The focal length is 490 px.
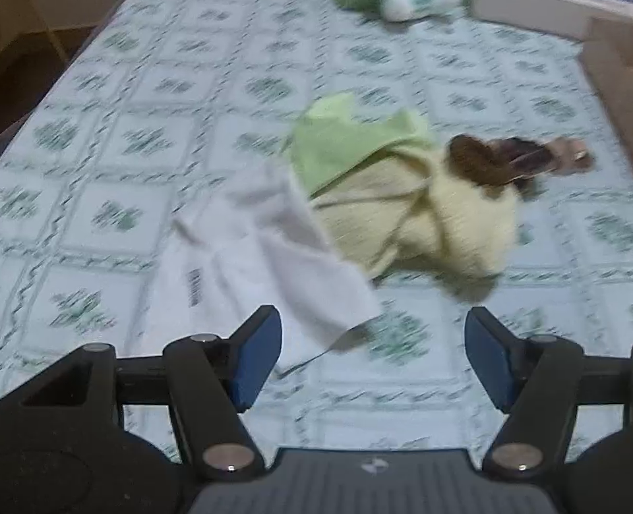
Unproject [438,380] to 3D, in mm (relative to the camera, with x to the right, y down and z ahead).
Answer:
(72, 76, 286)

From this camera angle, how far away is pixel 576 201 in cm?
37.9

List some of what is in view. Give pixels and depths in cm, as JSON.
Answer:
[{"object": "white cloth", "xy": [268, 267], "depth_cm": 31.7}, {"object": "green cloth", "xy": [353, 137], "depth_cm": 31.3}, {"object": "pale yellow cloth", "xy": [426, 221], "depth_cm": 31.5}]

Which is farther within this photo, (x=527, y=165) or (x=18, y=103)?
(x=18, y=103)

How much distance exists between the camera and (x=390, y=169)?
0.989ft

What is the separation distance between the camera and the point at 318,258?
30.0 cm

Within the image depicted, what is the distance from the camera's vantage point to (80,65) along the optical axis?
48.4 cm

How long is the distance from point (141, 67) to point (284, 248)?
0.314m

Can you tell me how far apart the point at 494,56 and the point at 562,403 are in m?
0.557

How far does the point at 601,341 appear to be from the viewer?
0.297 metres

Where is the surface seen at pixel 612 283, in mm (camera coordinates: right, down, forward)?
(223, 26, 326)

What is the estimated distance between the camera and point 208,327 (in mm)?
301

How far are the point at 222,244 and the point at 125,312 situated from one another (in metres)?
0.081

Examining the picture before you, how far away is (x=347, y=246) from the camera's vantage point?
30.4 cm

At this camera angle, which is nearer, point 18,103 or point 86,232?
point 86,232

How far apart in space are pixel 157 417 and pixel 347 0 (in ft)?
1.821

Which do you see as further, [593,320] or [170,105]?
[170,105]

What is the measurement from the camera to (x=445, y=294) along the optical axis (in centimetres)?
32.4
